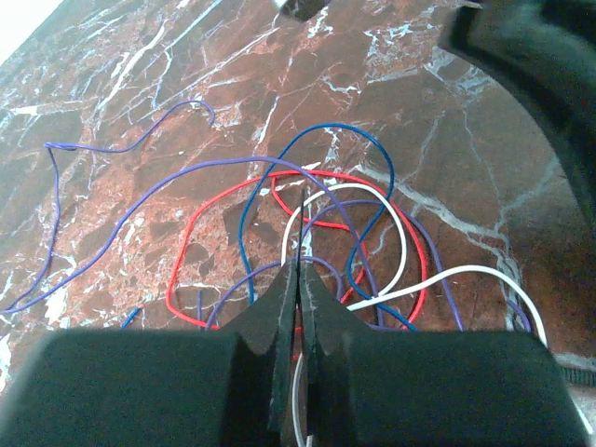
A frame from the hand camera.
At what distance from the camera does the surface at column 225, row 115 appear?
~260 mm

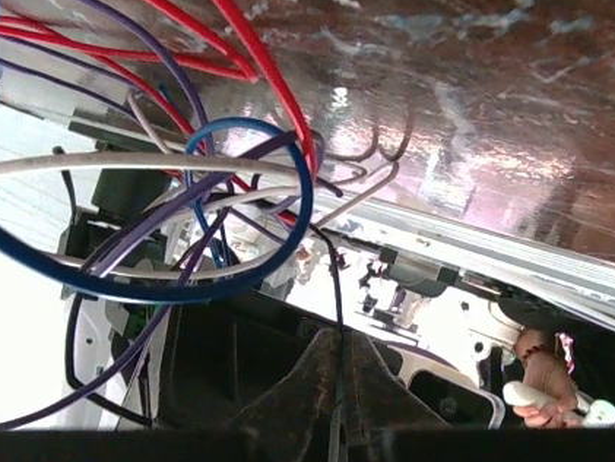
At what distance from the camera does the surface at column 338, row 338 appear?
~132 mm

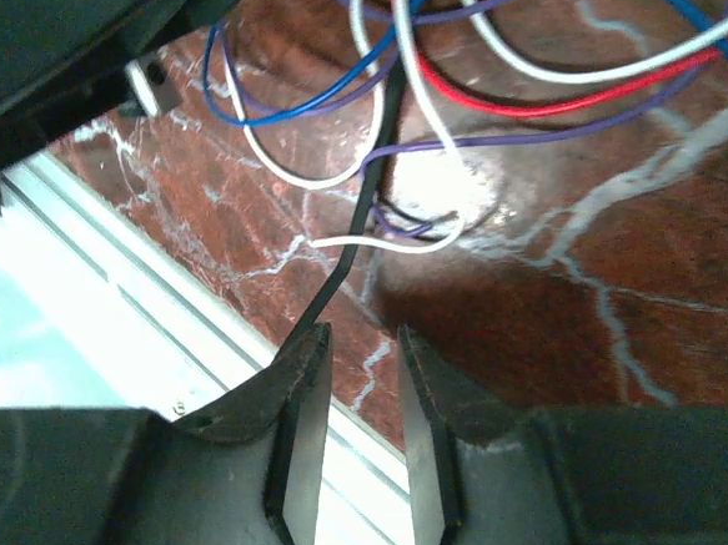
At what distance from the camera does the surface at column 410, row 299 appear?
~147 mm

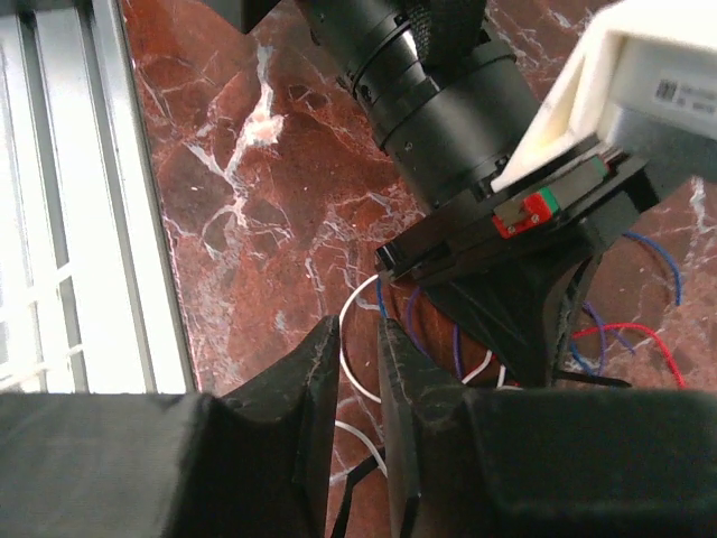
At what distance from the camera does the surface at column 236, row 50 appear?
~248 mm

